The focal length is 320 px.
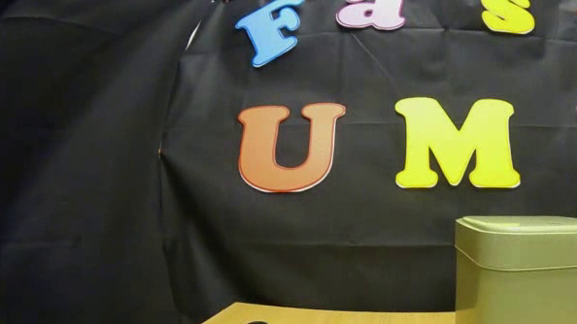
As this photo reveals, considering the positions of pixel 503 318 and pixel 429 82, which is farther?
pixel 429 82

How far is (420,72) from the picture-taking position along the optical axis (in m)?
0.835

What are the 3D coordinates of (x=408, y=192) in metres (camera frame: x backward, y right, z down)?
(-0.743, 0.303, 0.084)

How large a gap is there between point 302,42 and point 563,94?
2.748 feet

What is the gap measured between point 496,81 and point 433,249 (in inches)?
23.74

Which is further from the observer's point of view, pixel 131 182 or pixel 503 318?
pixel 131 182

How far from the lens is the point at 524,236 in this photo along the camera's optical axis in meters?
0.229

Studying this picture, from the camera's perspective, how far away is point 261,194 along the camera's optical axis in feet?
2.771

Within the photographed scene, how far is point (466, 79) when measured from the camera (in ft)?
2.584

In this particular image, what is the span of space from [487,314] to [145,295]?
0.890 m

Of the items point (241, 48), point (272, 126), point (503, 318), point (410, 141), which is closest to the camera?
point (503, 318)

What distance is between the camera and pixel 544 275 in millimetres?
211

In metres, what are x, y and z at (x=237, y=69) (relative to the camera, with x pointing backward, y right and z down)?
(-0.999, -0.188, -0.352)

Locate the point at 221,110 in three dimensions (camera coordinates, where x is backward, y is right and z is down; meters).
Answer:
(-0.963, -0.216, -0.190)

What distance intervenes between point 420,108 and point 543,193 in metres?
0.445

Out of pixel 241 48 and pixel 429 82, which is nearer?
pixel 429 82

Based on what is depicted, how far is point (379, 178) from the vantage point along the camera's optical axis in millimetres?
775

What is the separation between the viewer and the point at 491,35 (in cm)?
79.3

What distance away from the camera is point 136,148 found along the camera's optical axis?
89.2 cm

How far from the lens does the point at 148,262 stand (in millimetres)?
836

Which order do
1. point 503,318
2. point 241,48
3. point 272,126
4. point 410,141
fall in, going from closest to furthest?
point 503,318, point 410,141, point 272,126, point 241,48

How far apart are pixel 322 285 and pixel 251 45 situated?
89.6cm

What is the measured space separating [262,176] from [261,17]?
2.199 feet
